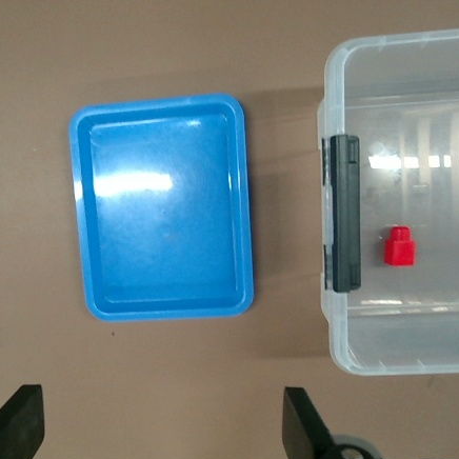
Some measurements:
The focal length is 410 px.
Tell me how long the red block near [399, 246] is, end to end.
Answer: approximately 5.7 centimetres
Tell me the distance between the camera and the box near [418, 158].
Answer: approximately 60.4 centimetres
Would you mind estimating how wide the blue tray is?
Answer: approximately 26.4 centimetres
